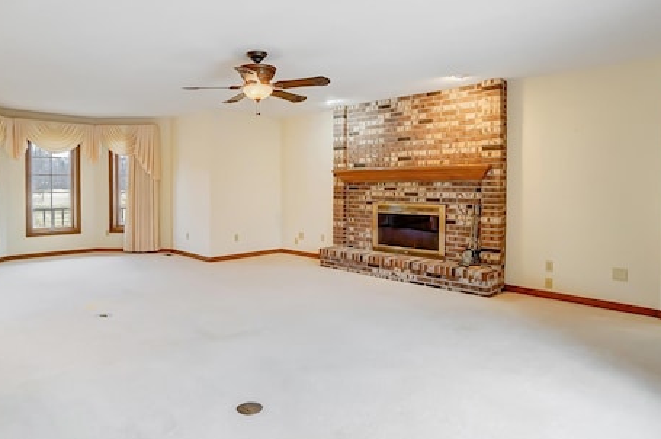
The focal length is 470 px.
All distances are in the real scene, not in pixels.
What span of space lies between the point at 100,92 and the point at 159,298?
8.71 feet

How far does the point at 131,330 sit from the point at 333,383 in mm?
1829

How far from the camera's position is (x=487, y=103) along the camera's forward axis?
541cm

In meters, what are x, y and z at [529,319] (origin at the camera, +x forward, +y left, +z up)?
(4.40, -1.73, -0.87)

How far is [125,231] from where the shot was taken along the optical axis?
7.70 meters

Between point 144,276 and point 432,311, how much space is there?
3540 millimetres

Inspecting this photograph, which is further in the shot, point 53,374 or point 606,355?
point 606,355

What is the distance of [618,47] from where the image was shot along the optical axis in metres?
4.10

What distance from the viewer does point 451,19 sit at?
3.28 meters

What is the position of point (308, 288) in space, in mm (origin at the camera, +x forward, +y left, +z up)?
(5367, 261, -775)

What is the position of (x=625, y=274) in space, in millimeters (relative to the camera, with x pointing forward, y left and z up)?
(4789, -2757, -505)

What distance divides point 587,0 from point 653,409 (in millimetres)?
2371

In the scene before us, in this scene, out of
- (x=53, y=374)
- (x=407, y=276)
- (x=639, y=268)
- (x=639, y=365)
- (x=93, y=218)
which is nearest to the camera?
(x=53, y=374)

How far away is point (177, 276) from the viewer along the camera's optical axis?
588cm

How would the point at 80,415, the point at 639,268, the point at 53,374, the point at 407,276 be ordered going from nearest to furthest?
1. the point at 80,415
2. the point at 53,374
3. the point at 639,268
4. the point at 407,276

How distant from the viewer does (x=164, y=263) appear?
678cm

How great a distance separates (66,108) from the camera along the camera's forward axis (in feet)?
21.4

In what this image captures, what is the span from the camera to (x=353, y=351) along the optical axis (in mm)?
3437

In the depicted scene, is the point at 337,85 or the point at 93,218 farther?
the point at 93,218

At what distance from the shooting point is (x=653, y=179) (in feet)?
15.1

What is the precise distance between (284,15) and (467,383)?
2593 millimetres

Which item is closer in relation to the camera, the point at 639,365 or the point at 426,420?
the point at 426,420

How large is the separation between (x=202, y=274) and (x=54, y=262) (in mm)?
2551
